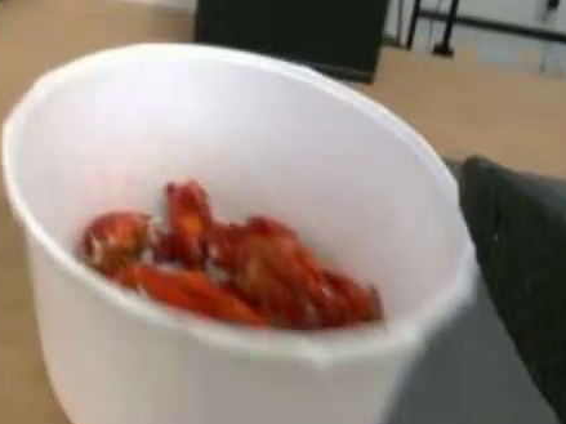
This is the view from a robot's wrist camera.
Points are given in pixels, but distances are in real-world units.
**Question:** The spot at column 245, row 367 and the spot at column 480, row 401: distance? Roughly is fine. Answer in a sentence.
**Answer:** A string stretched from the spot at column 245, row 367 to the spot at column 480, row 401 would measure 20 cm.

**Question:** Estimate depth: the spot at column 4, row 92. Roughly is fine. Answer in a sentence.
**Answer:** The estimated depth of the spot at column 4, row 92 from the camera is 53 cm.

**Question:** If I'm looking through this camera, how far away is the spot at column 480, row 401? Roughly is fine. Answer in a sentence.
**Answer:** The camera's distance to the spot at column 480, row 401 comes out to 39 cm.

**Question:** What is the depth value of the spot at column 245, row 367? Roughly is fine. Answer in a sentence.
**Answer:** The spot at column 245, row 367 has a depth from the camera of 23 cm.

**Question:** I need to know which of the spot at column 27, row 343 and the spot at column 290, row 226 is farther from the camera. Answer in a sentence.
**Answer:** Of the two, the spot at column 27, row 343 and the spot at column 290, row 226, the farther is the spot at column 290, row 226.

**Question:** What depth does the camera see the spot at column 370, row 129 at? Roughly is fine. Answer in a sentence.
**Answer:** From the viewpoint of this photo, the spot at column 370, row 129 is 38 cm away.

